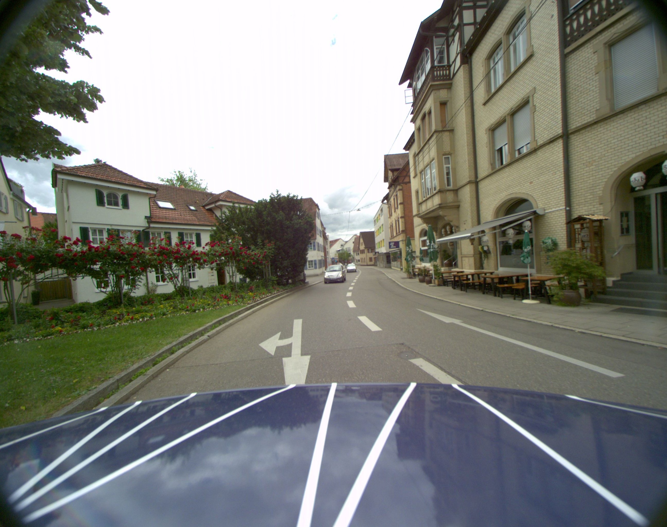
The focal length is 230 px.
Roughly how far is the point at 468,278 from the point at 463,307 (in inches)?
200

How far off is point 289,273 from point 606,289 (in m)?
13.6

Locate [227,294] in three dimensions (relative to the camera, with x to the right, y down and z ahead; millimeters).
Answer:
(-4838, 1259, 10523)

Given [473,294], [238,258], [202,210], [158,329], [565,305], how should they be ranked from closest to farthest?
[158,329] < [565,305] < [473,294] < [238,258] < [202,210]

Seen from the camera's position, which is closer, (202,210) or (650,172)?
(650,172)

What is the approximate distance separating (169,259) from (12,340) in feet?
15.6

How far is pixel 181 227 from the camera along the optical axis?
18.0 m

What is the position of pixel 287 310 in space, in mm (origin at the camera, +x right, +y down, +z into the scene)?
(-1847, 1745, 9186)

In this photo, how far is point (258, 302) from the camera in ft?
32.3

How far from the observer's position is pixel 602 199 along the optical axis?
6763 millimetres

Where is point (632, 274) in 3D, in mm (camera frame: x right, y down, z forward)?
(8727, 235, 6865)

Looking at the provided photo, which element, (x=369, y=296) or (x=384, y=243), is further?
(x=384, y=243)

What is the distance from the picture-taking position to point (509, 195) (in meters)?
9.83

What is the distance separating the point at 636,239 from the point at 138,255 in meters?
16.4

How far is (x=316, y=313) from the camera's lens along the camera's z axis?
840 cm

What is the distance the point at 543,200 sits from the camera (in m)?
8.25

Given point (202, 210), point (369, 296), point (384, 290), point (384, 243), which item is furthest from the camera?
point (384, 243)

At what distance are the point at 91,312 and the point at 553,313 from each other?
44.4ft

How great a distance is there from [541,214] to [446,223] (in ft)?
21.5

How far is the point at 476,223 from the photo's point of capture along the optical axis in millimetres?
12001

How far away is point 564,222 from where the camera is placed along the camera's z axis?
298 inches

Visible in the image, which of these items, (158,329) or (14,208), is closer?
(158,329)

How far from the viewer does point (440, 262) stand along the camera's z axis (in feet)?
52.6
